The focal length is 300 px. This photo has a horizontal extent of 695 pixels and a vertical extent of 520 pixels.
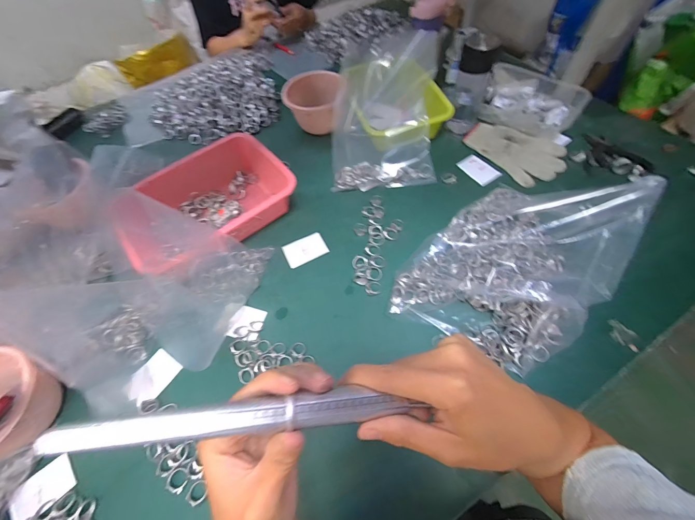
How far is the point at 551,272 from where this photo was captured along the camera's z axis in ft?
1.563

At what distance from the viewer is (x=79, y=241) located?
0.546 meters

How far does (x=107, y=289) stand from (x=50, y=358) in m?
0.133

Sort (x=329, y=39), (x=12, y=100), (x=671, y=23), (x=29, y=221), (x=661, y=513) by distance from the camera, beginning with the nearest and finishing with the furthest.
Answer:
(x=661, y=513) < (x=29, y=221) < (x=12, y=100) < (x=329, y=39) < (x=671, y=23)

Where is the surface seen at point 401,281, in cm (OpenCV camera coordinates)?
(9.0, 3.6, 49.4)

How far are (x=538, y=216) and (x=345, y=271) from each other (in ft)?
1.131

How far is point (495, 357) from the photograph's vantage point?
1.398 feet

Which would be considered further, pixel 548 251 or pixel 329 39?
pixel 329 39

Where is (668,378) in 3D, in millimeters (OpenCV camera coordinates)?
(1203, 444, 1117)

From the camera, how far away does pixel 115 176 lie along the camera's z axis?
0.590 metres

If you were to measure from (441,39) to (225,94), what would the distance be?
0.598 meters

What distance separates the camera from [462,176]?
0.638 m

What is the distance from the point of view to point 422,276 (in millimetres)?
499

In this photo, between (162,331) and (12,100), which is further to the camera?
(12,100)

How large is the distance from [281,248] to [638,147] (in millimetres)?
808

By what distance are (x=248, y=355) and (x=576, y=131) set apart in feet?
2.762

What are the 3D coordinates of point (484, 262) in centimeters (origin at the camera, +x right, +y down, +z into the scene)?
(22.3, 0.4, 48.4)

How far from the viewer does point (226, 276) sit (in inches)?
20.60

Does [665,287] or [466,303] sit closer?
[466,303]

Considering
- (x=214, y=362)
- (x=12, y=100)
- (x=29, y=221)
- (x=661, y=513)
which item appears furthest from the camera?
(x=12, y=100)

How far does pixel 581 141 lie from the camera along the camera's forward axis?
0.661m

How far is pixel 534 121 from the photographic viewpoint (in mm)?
685

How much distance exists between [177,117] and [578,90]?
989 millimetres
